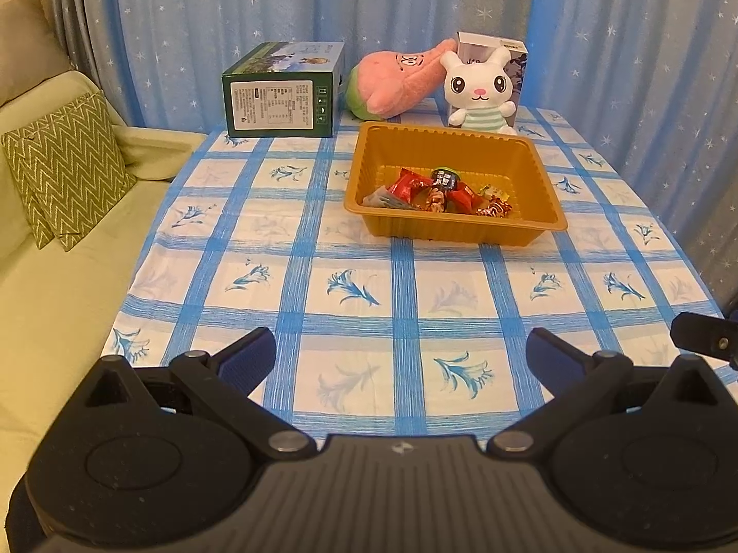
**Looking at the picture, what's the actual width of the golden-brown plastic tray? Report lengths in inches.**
10.9 in.

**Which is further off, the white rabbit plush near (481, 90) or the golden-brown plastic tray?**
The white rabbit plush.

